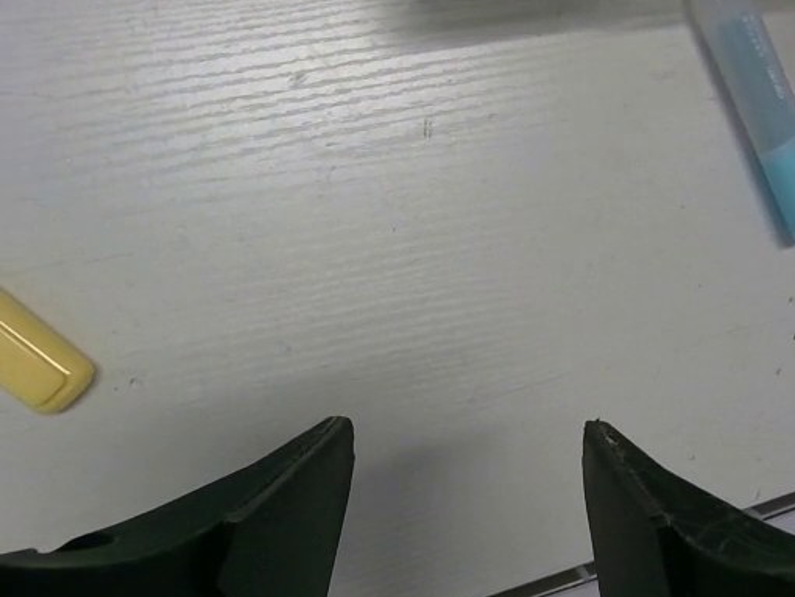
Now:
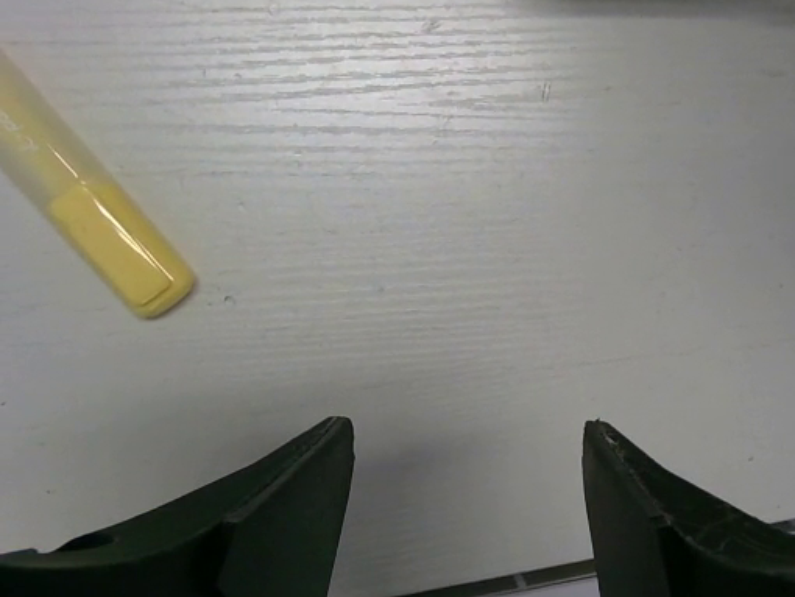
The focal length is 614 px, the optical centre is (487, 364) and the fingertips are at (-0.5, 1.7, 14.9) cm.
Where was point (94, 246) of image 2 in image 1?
out of view
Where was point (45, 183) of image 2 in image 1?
out of view
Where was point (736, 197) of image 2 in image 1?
[641, 203]
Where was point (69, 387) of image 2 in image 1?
out of view
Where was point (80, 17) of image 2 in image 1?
out of view
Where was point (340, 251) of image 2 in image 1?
[241, 318]
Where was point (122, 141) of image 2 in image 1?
out of view
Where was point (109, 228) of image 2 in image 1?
out of view
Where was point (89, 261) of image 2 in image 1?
out of view
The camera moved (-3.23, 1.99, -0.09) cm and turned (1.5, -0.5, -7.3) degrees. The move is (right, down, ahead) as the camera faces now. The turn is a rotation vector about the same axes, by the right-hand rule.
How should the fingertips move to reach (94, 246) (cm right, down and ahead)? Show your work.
Same point in image 1: out of view, so can't triangulate
Depth ≈ 19.7 cm
Right of the camera ≈ -12.8 cm
Down from the camera ≈ -3.8 cm
Offset = (right, down, depth) − fingertips = (-12.8, -3.8, 19.7) − (-0.5, 1.7, 14.9) = (-12.3, -5.5, 4.8) cm
Between the fingers? no
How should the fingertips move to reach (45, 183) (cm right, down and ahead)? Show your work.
Same point in image 1: out of view, so can't triangulate
Depth ≈ 19.3 cm
Right of the camera ≈ -14.1 cm
Down from the camera ≈ -5.8 cm
Offset = (right, down, depth) − fingertips = (-14.1, -5.8, 19.3) − (-0.5, 1.7, 14.9) = (-13.6, -7.5, 4.4) cm
Between the fingers? no
